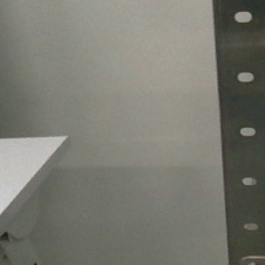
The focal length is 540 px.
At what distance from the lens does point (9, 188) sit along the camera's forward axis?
0.883m

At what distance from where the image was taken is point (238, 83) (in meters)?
0.448

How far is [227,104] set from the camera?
18.13 inches

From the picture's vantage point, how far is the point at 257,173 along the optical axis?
48.2cm

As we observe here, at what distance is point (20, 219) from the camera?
3.014ft

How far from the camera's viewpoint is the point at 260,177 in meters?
0.483

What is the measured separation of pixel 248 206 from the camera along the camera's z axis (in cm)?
49.8

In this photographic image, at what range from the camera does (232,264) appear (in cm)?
53.6
